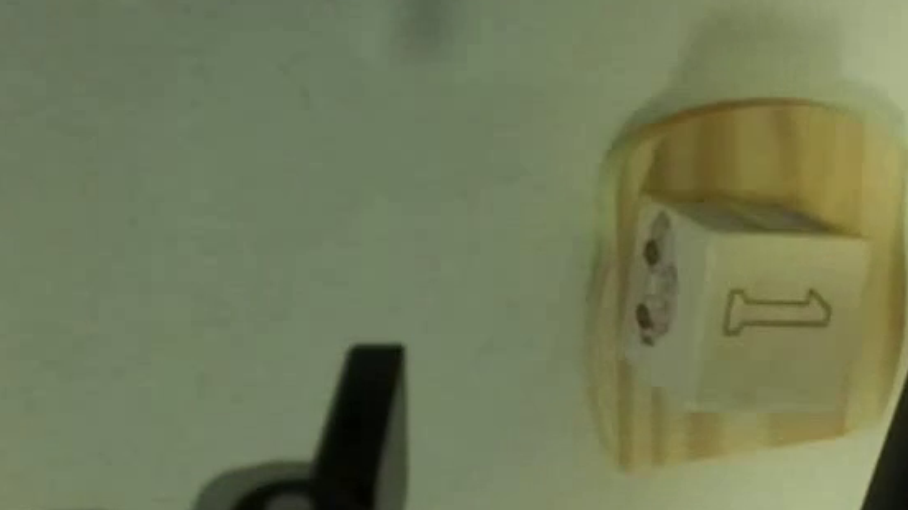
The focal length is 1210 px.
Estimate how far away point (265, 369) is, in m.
0.218
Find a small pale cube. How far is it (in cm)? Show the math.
Position in the image: (745, 287)
Edge pixels: (627, 298), (858, 319)
Size in the image = √((858 - 627)² + (319 - 298)²) = 232 px
True size ≈ 4.0 cm
Distance from the camera = focal length · true size / size in the image = 1210 · 4.0 / 232 = 20.9 cm
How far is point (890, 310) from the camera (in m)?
0.242
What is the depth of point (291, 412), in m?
0.222
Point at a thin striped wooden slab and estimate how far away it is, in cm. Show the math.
Position in the image: (803, 155)
Edge pixels: (744, 451), (749, 101)
Size in the image = √((749 - 744)² + (451 - 101)²) = 350 px
True size ≈ 7.0 cm
Distance from the camera = focal length · true size / size in the image = 1210 · 7.0 / 350 = 24.2 cm
